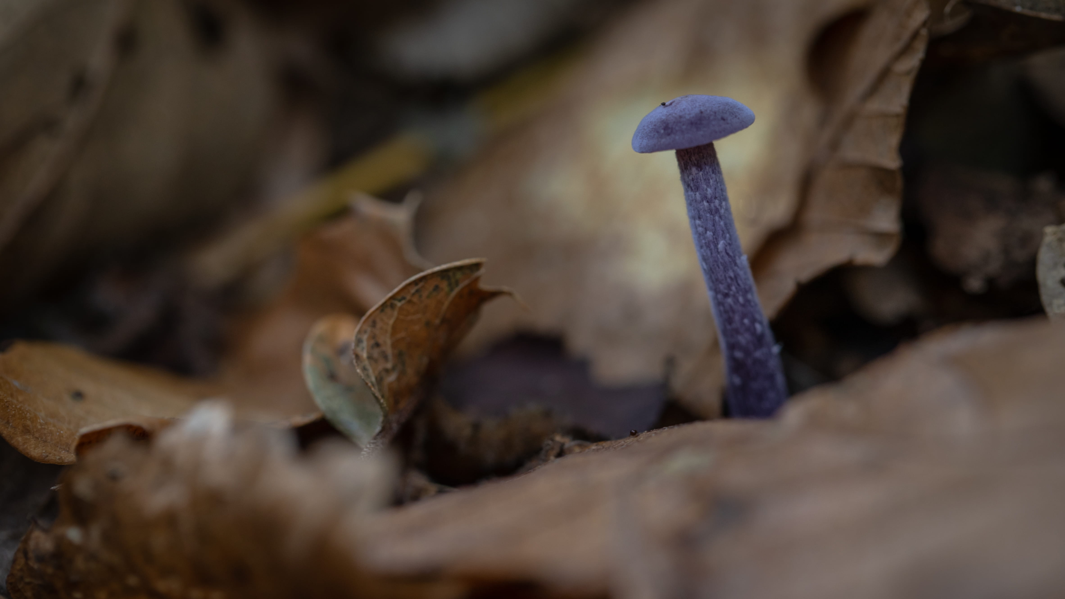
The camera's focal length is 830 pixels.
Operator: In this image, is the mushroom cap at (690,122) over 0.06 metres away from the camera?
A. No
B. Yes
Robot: B
